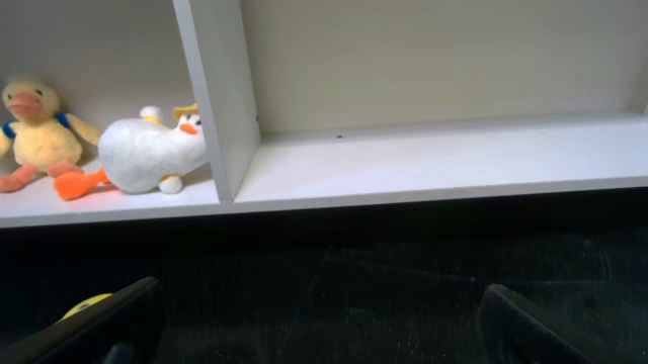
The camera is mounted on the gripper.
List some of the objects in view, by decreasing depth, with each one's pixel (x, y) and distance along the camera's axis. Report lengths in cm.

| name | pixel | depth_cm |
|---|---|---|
| yellow plush duck | [43, 139] | 38.0 |
| white plush duck | [142, 155] | 31.4 |

